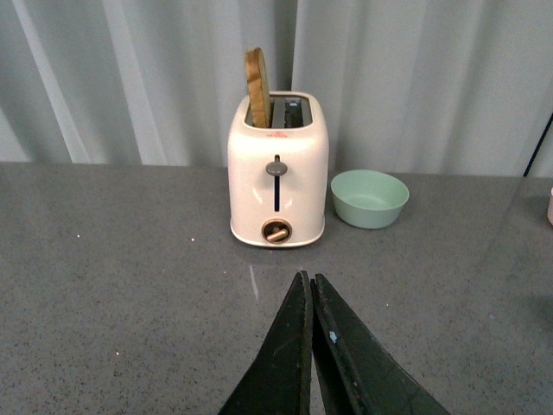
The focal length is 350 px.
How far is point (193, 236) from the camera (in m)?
0.510
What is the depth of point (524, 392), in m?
0.319
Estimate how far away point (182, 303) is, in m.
0.402
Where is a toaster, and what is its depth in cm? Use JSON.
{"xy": [277, 181], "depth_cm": 41.0}
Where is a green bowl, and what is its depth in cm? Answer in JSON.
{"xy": [369, 200], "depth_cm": 59.5}
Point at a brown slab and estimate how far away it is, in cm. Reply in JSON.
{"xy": [257, 80], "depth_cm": 42.9}
